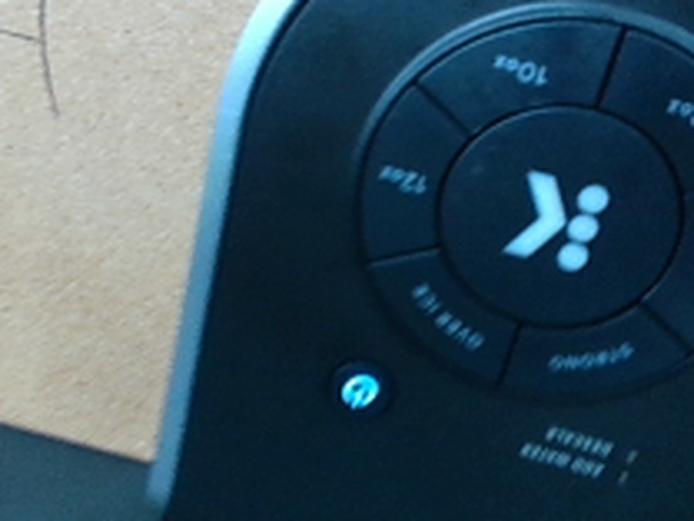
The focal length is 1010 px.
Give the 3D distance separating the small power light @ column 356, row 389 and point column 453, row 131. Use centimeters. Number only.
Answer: 5.3
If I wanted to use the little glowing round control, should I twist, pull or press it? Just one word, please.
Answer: Press
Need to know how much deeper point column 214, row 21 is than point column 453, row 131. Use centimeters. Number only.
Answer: 31.9
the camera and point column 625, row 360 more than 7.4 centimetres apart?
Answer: Yes.
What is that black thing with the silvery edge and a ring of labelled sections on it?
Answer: A single-serve coffee maker
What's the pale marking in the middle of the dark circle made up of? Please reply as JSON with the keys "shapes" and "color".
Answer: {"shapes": ["angled chevron", "three dots"], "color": "white"}
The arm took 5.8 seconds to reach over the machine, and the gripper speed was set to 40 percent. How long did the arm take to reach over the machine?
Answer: 5.8 seconds
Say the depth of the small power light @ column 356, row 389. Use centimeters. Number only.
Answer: 18.7
